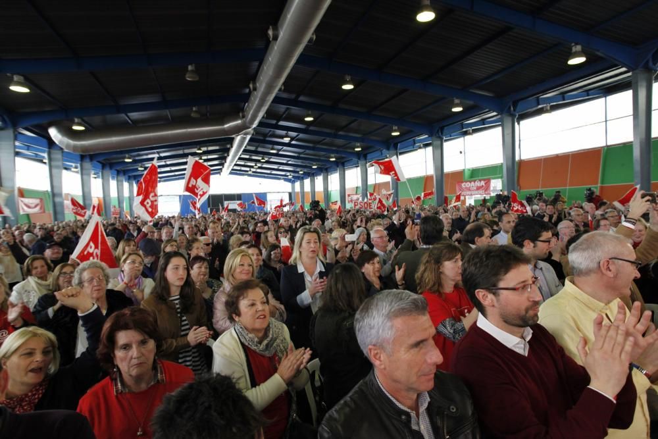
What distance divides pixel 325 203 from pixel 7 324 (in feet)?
132

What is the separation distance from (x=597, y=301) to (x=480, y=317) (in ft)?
2.83

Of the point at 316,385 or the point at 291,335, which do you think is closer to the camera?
the point at 316,385

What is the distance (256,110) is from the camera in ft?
52.7

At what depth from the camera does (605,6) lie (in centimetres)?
941

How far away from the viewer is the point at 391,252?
6.61m

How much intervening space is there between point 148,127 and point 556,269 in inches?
708

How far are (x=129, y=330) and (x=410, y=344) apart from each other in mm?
1636

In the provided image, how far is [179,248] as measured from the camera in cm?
690

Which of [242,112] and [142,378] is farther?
[242,112]

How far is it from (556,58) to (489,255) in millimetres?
13798

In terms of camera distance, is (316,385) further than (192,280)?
No

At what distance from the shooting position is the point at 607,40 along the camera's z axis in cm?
1097

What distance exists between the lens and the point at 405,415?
162 cm

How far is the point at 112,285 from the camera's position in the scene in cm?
479

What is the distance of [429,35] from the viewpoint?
11375 millimetres

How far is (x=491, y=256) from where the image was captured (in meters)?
2.08

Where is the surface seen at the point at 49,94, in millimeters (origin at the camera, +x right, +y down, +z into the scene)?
(-9922, -4441, 13742)

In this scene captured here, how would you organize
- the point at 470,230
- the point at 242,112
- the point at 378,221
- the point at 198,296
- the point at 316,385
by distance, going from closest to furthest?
1. the point at 316,385
2. the point at 198,296
3. the point at 470,230
4. the point at 378,221
5. the point at 242,112

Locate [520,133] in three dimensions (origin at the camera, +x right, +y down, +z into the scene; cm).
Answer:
(1143, -510, 2306)

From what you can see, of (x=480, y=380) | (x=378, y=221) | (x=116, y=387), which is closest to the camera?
(x=480, y=380)

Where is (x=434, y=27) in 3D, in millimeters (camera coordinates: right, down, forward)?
(2971, -5386, 10883)

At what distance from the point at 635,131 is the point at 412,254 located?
36.8ft
